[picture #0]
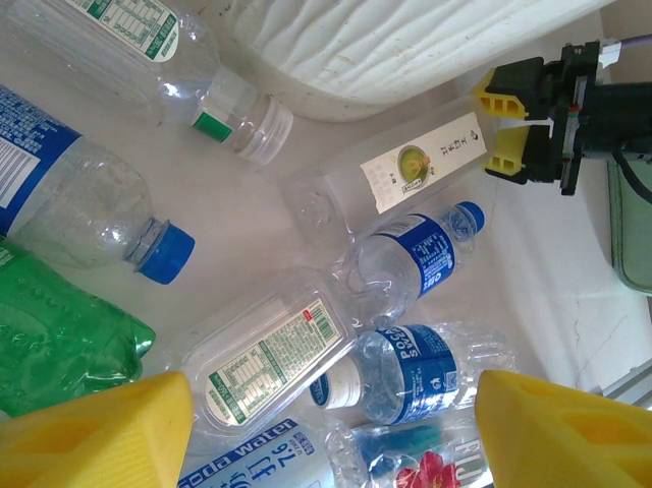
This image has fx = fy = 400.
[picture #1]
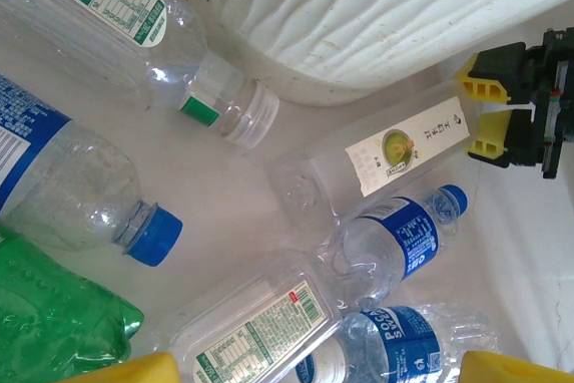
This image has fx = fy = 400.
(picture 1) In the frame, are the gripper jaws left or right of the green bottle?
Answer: Right.
